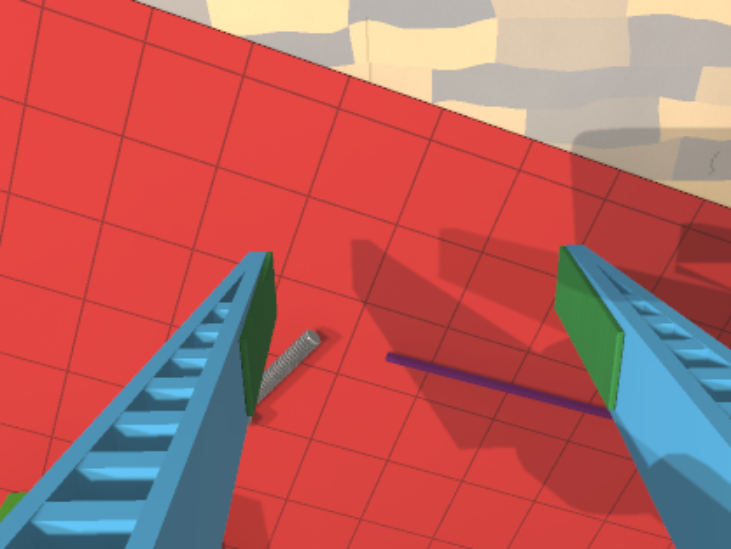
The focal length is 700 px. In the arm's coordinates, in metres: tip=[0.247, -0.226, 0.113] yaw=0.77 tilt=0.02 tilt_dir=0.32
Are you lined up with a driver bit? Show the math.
Driver bit: pixel (497, 385)
Where the gripper would land: (400, 201)
Offset right in the image ≈ 0.031 m
Offset up in the image ≈ -0.062 m
Image right, in the arm's axes = (cos(yaw), sin(yaw)) = (cos(0.77), sin(0.77)) = (0.718, 0.696)
Image up, in the arm's axes = (-sin(yaw), cos(yaw)) = (-0.696, 0.718)
Move = offset right × image right + offset up × image up = 0.031 × (0.718, 0.696) + (-0.062) × (-0.696, 0.718) = (0.065, -0.023) m
Goal = tip + move = (0.247, -0.226) + (0.065, -0.023) = (0.312, -0.249) m
Length of the move = √(0.065² + (-0.023)²) = 0.069 m
Lined up (within 0.02 m)? 0.069 ≥ 0.02, so no
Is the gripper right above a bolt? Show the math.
Bolt: pixel (287, 362)
Where the gripper would land: (400, 201)
Offset right in the image ≈ -0.035 m
Offset up in the image ≈ -0.048 m
Image right, in the arm's axes = (cos(yaw), sin(yaw)) = (cos(0.77), sin(0.77)) = (0.718, 0.696)
Image up, in the arm's axes = (-sin(yaw), cos(yaw)) = (-0.696, 0.718)
Move = offset right × image right + offset up × image up = -0.035 × (0.718, 0.696) + (-0.048) × (-0.696, 0.718) = (0.008, -0.059) m
Goal = tip + move = (0.247, -0.226) + (0.008, -0.059) = (0.255, -0.285) m
Length of the move = √(0.008² + (-0.059)²) = 0.060 m
Lined up (within 0.02 m)? 0.060 ≥ 0.02, so no
